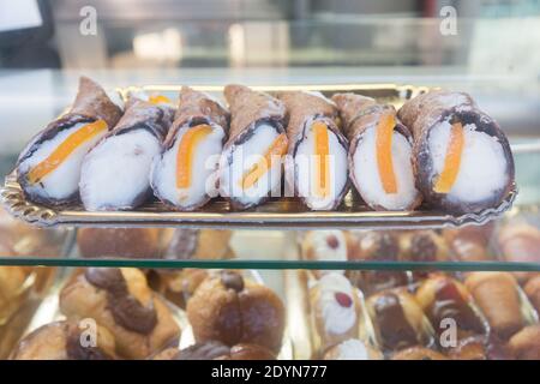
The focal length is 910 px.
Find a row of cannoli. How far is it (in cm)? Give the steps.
Position in the image: (269, 143)
Edge pixels: (24, 150), (510, 154)
Size in the image = sqrt((510 - 24)^2 + (154 - 150)^2) = 486 px
Real size ≈ 30.4 cm
Distance from the camera = focal length * real size / size in the image = 910 * 30.4 / 486 = 56.9 cm
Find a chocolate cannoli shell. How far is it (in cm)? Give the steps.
Position in the image: (77, 114)
Edge pixels: (24, 192), (101, 88)
Size in the image = sqrt((101 - 24)^2 + (192 - 88)^2) = 129 px
Real size ≈ 8.8 cm
Distance from the camera = focal length * real size / size in the image = 910 * 8.8 / 129 = 62.1 cm
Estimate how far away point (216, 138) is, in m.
0.58
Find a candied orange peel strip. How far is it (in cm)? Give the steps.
Position in the image: (66, 150)
Edge pixels: (29, 180), (103, 120)
Size in the image = sqrt((103 - 29)^2 + (180 - 120)^2) = 95 px
Real size ≈ 6.1 cm
Distance from the camera = focal length * real size / size in the image = 910 * 6.1 / 95 = 58.4 cm
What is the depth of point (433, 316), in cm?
73.5
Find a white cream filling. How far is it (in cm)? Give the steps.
Position in the image: (64, 171)
Edge pixels: (37, 195), (87, 123)
Size in the image = sqrt((87 - 37)^2 + (195 - 123)^2) = 88 px
Real size ≈ 5.5 cm
Distance from the camera = focal length * real size / size in the image = 910 * 5.5 / 88 = 56.9 cm
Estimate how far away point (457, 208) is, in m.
0.55
